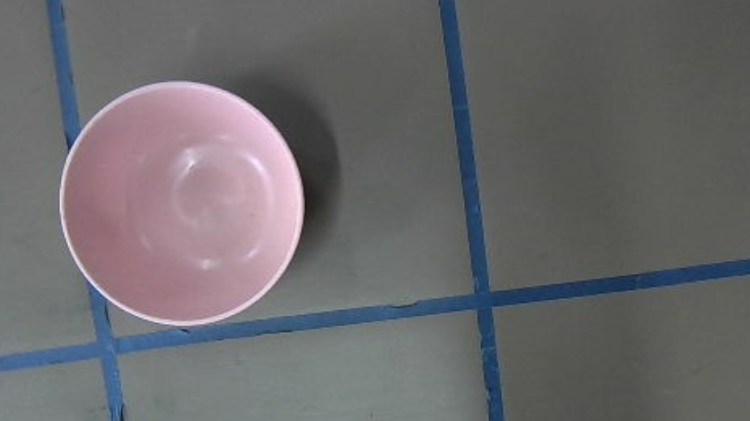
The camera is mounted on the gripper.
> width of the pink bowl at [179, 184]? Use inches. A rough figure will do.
5 inches
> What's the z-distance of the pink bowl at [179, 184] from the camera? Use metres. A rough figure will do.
0.46 metres
